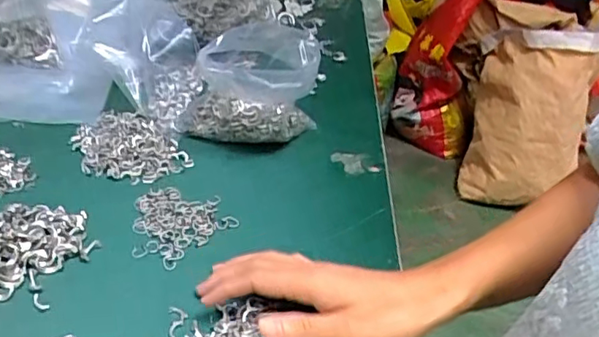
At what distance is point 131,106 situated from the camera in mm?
550

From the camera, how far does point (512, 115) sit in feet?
5.472

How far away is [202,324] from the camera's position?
366 mm

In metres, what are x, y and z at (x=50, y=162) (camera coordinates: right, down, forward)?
(-0.220, -0.005, 0.484)

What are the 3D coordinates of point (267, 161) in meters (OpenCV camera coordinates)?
(-0.030, -0.007, 0.527)

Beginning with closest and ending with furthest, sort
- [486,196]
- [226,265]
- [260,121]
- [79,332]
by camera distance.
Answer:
[79,332]
[226,265]
[260,121]
[486,196]

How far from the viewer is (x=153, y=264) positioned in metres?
0.408

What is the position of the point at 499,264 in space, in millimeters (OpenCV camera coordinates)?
(124, 60, 359)

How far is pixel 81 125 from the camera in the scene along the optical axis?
1.718ft

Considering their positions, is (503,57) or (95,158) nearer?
(95,158)

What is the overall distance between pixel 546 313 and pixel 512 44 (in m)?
1.570

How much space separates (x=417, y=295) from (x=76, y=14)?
56.6 cm

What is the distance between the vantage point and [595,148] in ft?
1.246

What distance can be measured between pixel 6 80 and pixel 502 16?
1.440 meters

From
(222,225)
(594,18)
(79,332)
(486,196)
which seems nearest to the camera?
(79,332)

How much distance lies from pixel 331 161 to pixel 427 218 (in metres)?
1.169

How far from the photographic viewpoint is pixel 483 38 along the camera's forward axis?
1781 millimetres

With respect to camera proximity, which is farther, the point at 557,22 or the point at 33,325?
the point at 557,22

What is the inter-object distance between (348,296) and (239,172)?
0.674 ft

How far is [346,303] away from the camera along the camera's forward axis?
332 millimetres

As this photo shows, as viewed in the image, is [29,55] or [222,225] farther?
[29,55]

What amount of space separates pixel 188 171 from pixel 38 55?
0.249m

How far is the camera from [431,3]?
1967 millimetres
